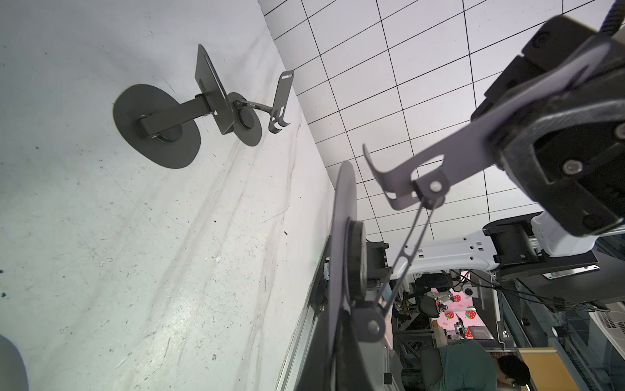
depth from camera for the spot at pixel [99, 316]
Approximately 15.6 centimetres
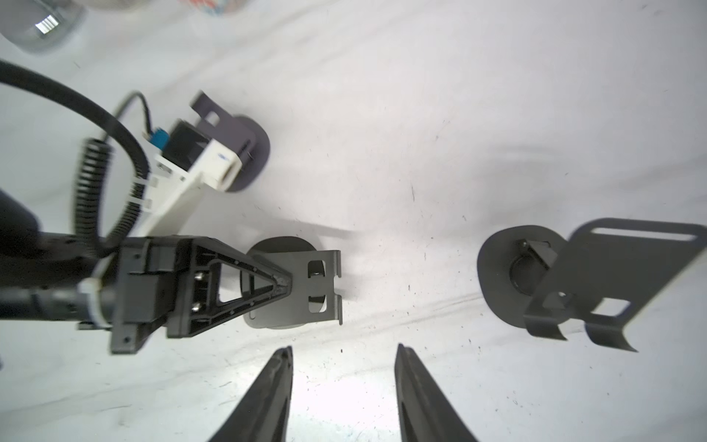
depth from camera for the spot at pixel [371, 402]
Approximately 22.5 centimetres
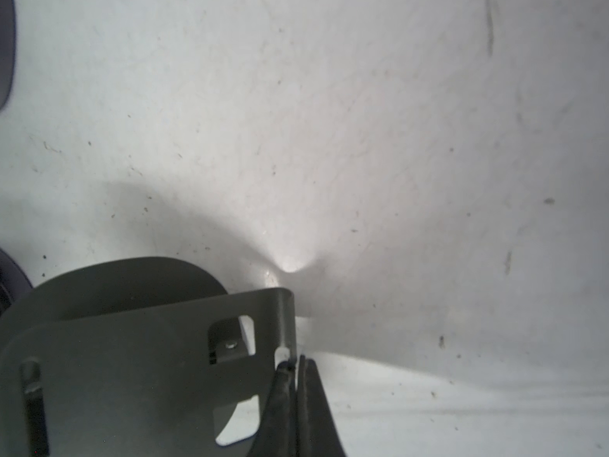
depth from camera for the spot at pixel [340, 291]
Approximately 9.4 centimetres
